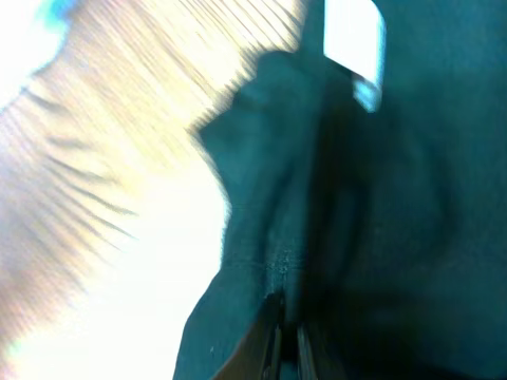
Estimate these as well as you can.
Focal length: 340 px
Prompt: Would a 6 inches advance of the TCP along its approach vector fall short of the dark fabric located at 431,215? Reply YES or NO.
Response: NO

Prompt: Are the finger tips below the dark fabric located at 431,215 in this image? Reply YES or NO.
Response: YES

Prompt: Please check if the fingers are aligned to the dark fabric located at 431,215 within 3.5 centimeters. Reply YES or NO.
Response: NO

